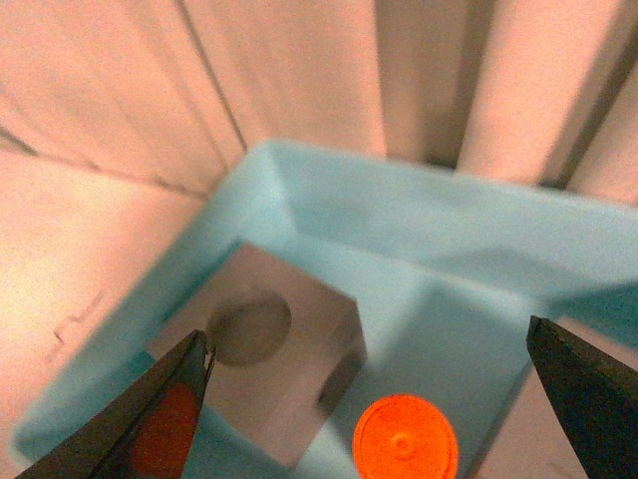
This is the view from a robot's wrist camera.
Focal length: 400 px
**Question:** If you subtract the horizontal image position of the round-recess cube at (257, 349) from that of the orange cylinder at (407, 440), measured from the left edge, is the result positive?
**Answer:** yes

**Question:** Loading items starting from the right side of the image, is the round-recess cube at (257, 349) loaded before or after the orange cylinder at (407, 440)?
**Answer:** after

